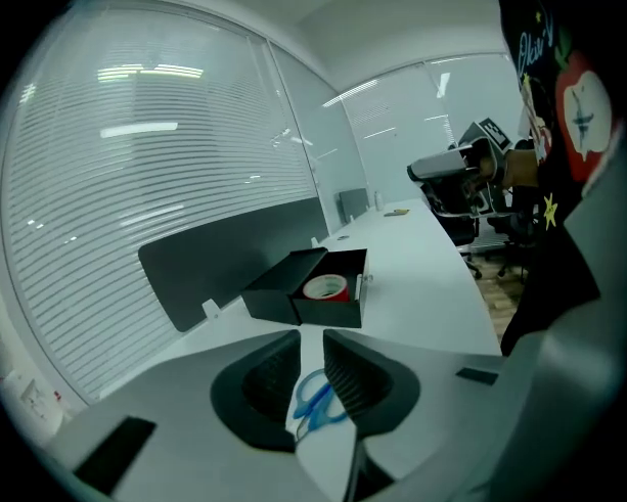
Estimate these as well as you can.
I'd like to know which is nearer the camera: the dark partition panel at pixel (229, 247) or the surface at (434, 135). The dark partition panel at pixel (229, 247)
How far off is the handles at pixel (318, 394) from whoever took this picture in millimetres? 142 millimeters
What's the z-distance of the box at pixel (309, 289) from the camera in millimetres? 313 millimeters
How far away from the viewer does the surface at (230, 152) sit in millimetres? 458 millimeters
